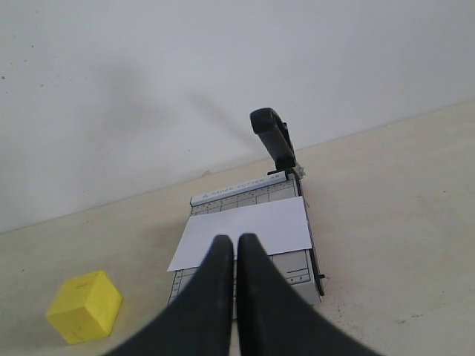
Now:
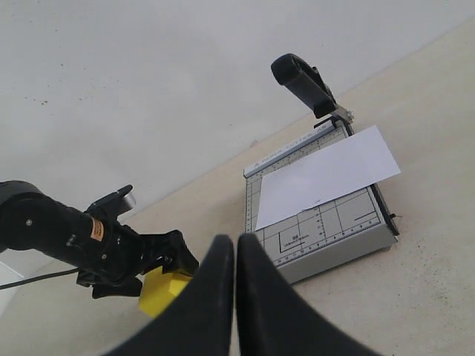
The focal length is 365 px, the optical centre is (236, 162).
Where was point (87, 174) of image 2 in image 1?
[24, 162]
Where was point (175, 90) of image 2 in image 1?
[143, 103]
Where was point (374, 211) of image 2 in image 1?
[306, 268]
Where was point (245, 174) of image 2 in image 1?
[191, 202]
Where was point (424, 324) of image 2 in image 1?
out of view
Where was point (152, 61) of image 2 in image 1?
[128, 69]
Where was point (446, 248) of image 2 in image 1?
[363, 317]
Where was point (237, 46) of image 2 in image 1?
[214, 79]
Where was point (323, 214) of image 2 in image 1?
hidden
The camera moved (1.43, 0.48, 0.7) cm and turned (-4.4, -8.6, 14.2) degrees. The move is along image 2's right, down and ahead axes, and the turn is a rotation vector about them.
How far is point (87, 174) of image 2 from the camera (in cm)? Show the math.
In image 1: (24, 162)
Lens distortion: small
Without the rotation = (24, 162) rotated by (4.4, 8.6, -14.2) degrees = (94, 177)
Parallax in x = 94 − 87 = 7 px, too small to triangulate
Depth by eye ≈ 81.5 cm
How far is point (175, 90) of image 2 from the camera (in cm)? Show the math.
In image 1: (143, 103)
Lens distortion: small
Without the rotation = (143, 103) rotated by (4.4, 8.6, -14.2) degrees = (184, 94)
Parallax in x = 184 − 175 = 9 px, too small to triangulate
Depth by eye ≈ 68.6 cm
